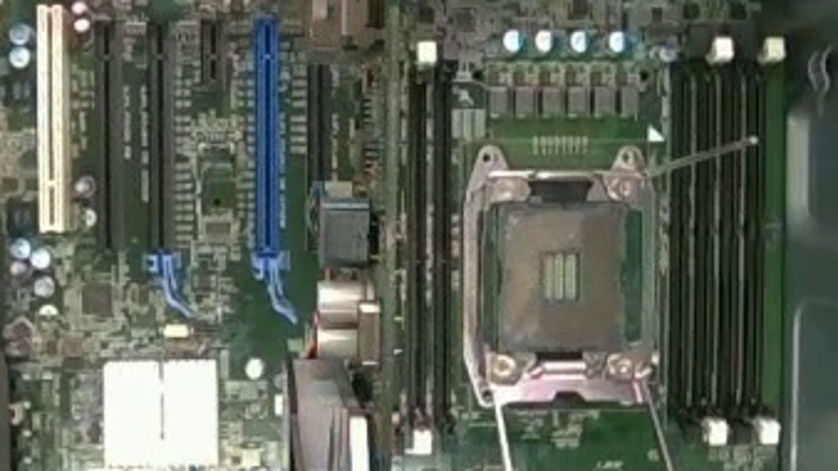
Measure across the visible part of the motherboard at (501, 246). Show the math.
Actual span ≈ 30.4 cm
Edges: (8, 246), (779, 246)
Span in pixels = 779 − 8 = 771 px
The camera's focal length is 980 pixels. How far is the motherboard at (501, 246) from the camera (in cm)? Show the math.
Distance from the camera = focal length × actual span ÷ span in pixels = 980 × 30.4 ÷ 771 = 38.6 cm
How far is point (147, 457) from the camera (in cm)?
37.8
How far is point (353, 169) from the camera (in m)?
0.384
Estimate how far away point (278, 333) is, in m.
0.383
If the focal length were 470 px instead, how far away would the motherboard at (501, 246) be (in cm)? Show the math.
Distance from the camera = focal length × actual span ÷ span in pixels = 470 × 30.4 ÷ 771 = 18.5 cm
